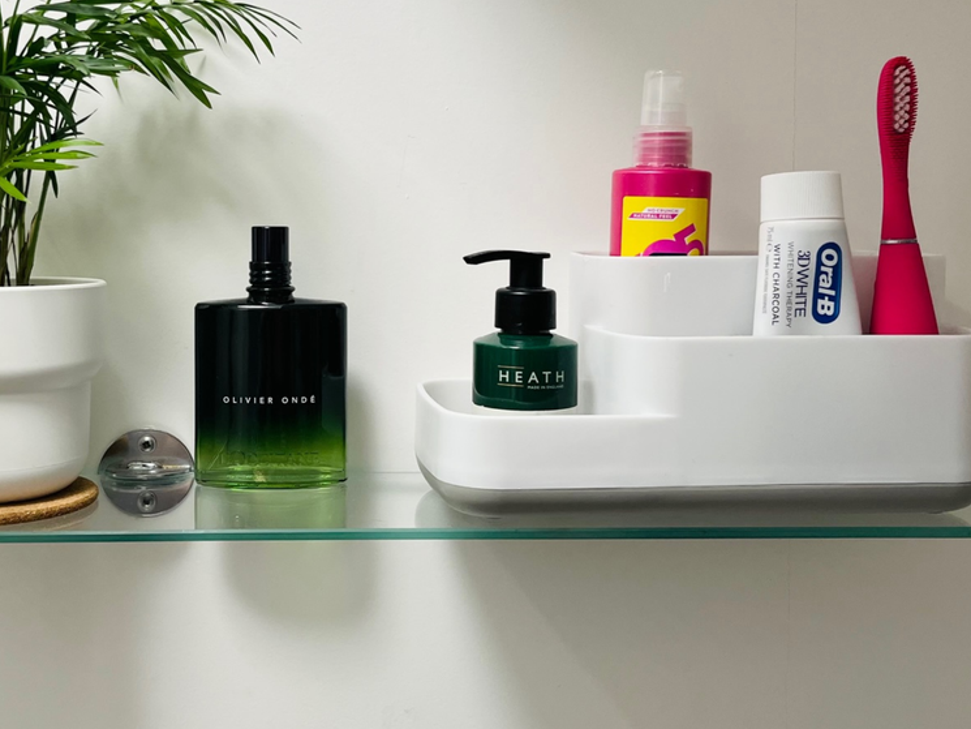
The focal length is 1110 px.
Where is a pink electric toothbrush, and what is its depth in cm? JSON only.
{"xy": [899, 222], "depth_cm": 55.0}
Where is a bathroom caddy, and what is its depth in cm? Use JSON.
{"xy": [717, 408], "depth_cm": 52.4}
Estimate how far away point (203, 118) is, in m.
0.638
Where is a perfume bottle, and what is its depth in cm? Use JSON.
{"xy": [270, 380], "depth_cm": 57.2}
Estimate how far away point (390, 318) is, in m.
0.639
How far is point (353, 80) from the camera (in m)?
0.640
